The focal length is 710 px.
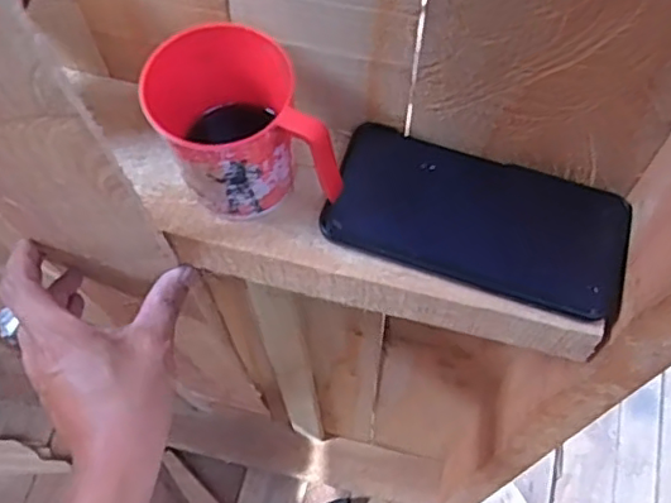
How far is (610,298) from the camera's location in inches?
14.51

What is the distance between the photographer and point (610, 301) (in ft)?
1.208

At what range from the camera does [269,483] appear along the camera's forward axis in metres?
1.307

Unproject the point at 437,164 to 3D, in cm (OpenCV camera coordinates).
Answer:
(5.8, -4.9, 40.2)

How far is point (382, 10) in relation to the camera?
33.3 cm

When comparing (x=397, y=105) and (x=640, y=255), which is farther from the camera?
(x=397, y=105)

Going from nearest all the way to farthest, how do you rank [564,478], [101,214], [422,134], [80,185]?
1. [80,185]
2. [101,214]
3. [422,134]
4. [564,478]

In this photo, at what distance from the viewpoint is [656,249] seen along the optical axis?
332 mm

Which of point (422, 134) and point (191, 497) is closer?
point (422, 134)

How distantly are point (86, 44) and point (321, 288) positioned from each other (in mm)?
198

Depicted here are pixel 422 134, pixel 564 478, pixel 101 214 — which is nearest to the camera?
pixel 101 214

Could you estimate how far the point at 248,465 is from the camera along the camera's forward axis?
1314 mm

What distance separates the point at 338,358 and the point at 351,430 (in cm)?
43.3

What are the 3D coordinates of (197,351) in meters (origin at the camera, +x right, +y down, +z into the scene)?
(-0.179, 0.131, 0.939)

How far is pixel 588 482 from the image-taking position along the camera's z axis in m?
1.280

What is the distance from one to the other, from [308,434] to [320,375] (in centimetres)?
34.2

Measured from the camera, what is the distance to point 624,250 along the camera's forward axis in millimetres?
375

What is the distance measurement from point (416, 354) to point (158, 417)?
42.2 centimetres

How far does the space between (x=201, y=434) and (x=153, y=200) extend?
97.1cm

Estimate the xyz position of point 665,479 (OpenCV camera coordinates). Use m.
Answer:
(0.612, 0.423, 1.283)

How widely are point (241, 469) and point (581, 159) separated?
1078 mm

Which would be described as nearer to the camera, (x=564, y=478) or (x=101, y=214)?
(x=101, y=214)

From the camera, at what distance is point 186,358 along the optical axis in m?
0.951
